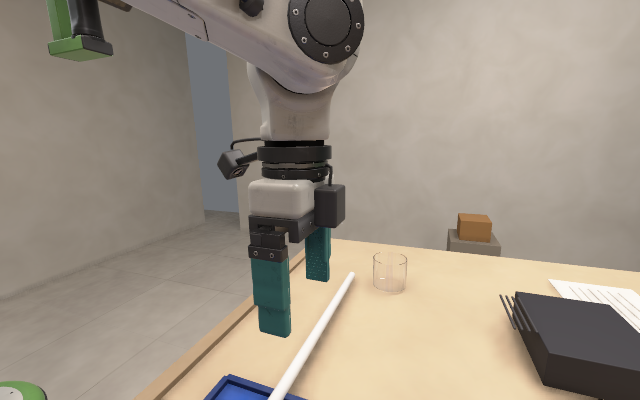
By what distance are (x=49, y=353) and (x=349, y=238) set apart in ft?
8.37

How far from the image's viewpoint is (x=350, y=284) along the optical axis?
87.7 centimetres

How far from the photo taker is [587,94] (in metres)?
2.29

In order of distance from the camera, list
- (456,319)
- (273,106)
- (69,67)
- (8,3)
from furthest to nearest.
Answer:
1. (69,67)
2. (8,3)
3. (456,319)
4. (273,106)

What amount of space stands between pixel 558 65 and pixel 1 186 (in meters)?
4.52

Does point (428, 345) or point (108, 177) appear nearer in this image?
point (428, 345)

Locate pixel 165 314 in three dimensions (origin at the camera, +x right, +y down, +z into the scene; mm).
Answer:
(-1095, 812, 2021)

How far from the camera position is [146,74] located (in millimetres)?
3274

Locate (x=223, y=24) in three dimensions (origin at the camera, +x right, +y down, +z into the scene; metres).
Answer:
(-0.052, -0.094, 0.153)

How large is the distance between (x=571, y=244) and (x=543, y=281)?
2.26 m

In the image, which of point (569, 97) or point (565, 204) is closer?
point (569, 97)

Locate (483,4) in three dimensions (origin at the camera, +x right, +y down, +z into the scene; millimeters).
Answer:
(1382, -1653, 2410)

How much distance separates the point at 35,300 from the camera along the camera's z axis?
223.5 centimetres

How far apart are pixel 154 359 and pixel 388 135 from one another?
2596mm

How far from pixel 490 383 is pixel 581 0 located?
9.928ft

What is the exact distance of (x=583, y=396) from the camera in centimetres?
49.6

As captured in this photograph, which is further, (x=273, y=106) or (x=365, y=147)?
(x=365, y=147)

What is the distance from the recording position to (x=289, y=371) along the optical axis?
1.693ft

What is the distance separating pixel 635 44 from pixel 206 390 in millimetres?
3393

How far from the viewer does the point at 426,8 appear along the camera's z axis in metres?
2.56

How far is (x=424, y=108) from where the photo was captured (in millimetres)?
2731

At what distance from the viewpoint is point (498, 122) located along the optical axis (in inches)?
100.10

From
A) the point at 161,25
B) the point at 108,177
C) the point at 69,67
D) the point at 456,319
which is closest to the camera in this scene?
the point at 456,319
